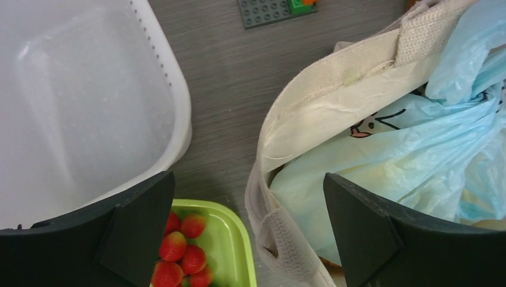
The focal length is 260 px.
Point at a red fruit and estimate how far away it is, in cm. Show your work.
Position in the image: (173, 248)
Edges: (169, 260), (178, 232)
Span in pixels = √((178 − 169)² + (260 − 232)²) = 29 px
Physical span ≈ 3.8 cm
Depth = focal length × physical span / span in pixels = 260 × 3.8 / 29 = 34.1 cm
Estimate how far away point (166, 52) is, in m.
0.285
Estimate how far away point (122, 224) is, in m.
0.088
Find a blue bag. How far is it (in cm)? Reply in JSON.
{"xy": [420, 153], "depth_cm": 20.2}
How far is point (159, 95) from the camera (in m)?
0.429
